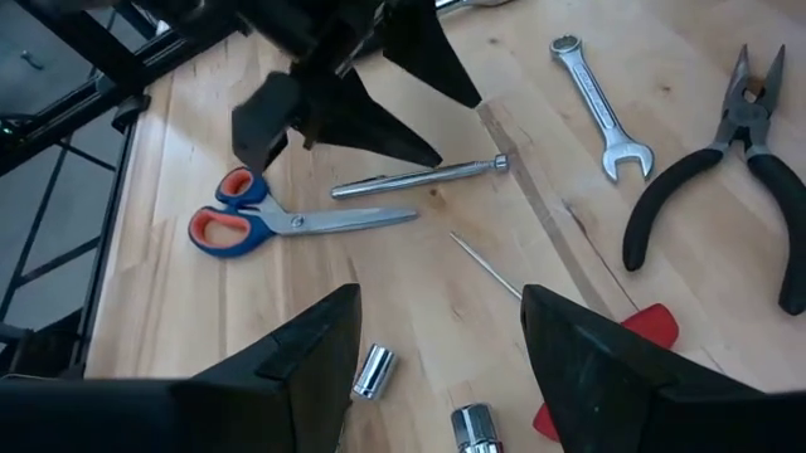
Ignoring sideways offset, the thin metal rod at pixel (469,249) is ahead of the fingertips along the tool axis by 13 cm.
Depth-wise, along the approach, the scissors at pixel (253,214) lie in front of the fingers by 21 cm.
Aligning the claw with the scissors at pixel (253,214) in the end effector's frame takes 13 cm to the left and 5 cm down.
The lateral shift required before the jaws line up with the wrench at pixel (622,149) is 11 cm to the right.
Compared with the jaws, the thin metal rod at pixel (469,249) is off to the right.
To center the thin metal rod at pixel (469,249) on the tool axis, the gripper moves 3 cm to the right and 4 cm down.
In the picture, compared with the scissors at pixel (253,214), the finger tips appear lower.
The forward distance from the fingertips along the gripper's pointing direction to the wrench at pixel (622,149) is 14 cm.
